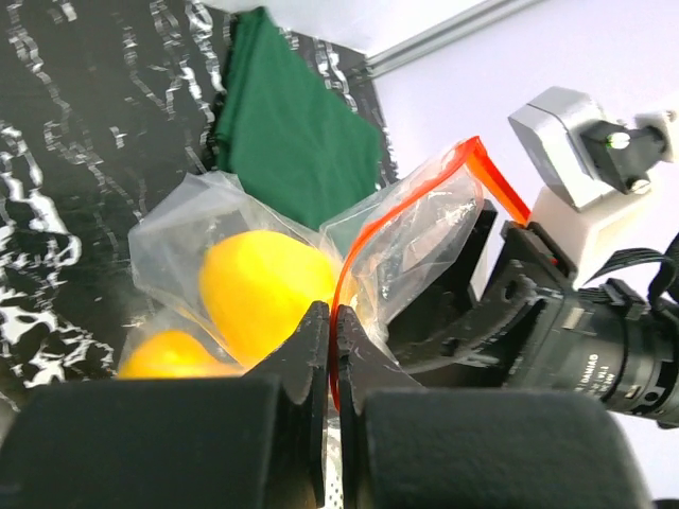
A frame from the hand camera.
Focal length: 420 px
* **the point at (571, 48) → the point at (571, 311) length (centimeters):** 62
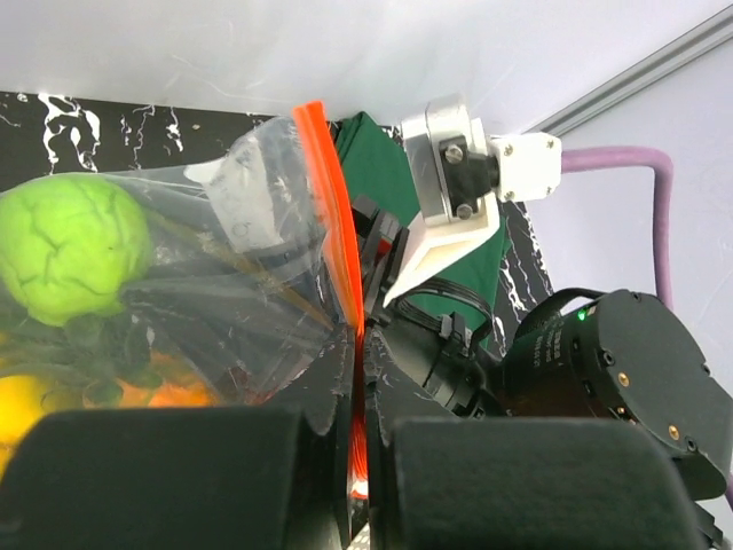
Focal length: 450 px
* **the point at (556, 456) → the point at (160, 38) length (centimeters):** 39
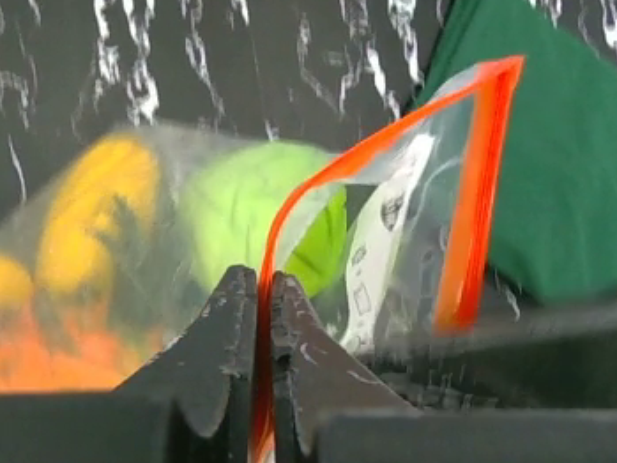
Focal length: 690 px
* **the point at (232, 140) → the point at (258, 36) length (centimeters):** 8
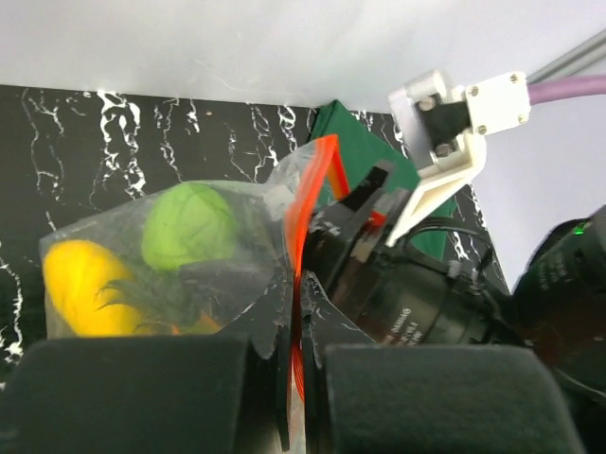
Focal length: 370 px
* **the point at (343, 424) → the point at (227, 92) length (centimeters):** 47
